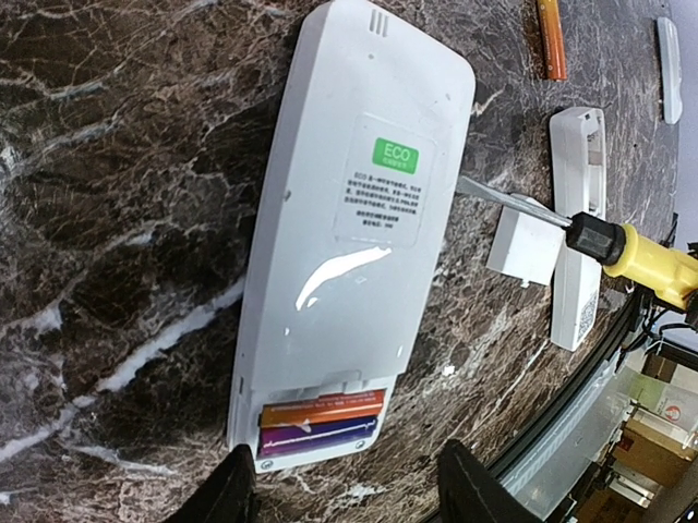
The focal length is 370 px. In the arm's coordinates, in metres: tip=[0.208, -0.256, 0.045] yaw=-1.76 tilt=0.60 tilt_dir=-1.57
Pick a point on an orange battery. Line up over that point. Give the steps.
Orange battery: at (335, 408)
Going straight down, the gripper lands at: (316, 426)
Gap right in the image ≈ 0.006 m
Gap up in the image ≈ 0.004 m
Image right, in the arm's axes = (cos(yaw), sin(yaw)) = (cos(-1.76), sin(-1.76)) = (-0.188, -0.982)
Image up, in the arm's axes = (-sin(yaw), cos(yaw)) = (0.982, -0.188)
Move = gap right × image right + gap up × image up = 0.006 × (-0.188, -0.982) + 0.004 × (0.982, -0.188) = (0.003, -0.007) m
Goal = tip + move = (0.208, -0.256) + (0.003, -0.007) = (0.211, -0.263) m
Distance to move = √(0.003² + (-0.007)²) = 0.008 m
Already lined up (within 0.02 m)? 0.008 < 0.02, so yes
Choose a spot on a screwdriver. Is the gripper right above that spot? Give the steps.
Screwdriver: at (590, 234)
Going straight down, the gripper lands at: (316, 426)
Gap right in the image ≈ 0.081 m
Gap up in the image ≈ 0.055 m
Image right, in the arm's axes = (cos(yaw), sin(yaw)) = (cos(-1.76), sin(-1.76)) = (-0.188, -0.982)
Image up, in the arm's axes = (-sin(yaw), cos(yaw)) = (0.982, -0.188)
Move = gap right × image right + gap up × image up = 0.081 × (-0.188, -0.982) + 0.055 × (0.982, -0.188) = (0.039, -0.090) m
Goal = tip + move = (0.208, -0.256) + (0.039, -0.090) = (0.247, -0.346) m
Distance to move = √(0.039² + (-0.090)²) = 0.098 m
Lined up (within 0.02 m)? 0.098 ≥ 0.02, so no
